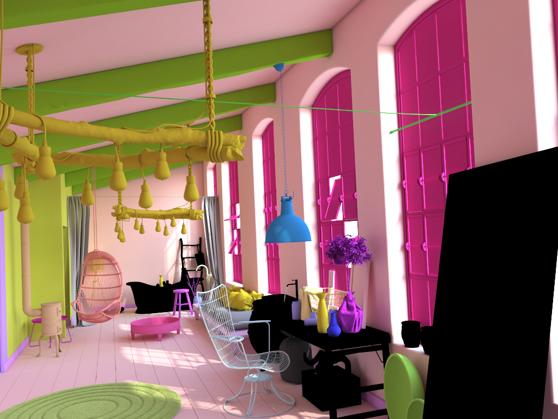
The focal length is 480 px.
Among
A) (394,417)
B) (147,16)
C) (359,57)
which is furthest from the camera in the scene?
(359,57)

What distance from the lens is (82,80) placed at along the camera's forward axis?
4.67 metres

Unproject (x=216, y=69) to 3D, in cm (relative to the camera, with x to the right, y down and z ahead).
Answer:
(-66, -154, 511)

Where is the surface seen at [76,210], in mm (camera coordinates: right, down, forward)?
(-4414, -92, 10508)

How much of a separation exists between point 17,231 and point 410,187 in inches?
266

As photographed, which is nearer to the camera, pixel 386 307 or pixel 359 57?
pixel 386 307

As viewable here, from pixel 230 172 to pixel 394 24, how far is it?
7.18m

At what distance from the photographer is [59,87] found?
4595mm

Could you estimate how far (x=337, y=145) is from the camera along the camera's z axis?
6047mm

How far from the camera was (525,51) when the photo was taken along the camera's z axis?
304 cm

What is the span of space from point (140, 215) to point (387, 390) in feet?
20.3

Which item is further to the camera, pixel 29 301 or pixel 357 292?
pixel 29 301

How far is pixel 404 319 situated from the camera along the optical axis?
4.65 m

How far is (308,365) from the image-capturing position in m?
5.50

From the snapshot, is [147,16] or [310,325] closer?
[147,16]

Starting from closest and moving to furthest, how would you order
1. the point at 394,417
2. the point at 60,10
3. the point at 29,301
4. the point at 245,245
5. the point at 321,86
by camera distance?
the point at 60,10
the point at 394,417
the point at 321,86
the point at 29,301
the point at 245,245

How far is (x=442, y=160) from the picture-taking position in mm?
4147

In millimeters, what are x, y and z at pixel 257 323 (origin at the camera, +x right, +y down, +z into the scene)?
(-295, 1487, 6618)

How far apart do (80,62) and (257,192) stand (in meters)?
4.77

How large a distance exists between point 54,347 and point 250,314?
3462 millimetres

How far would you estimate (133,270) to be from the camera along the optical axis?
41.5 ft

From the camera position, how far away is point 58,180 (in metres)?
9.16

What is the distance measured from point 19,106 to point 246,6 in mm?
2287
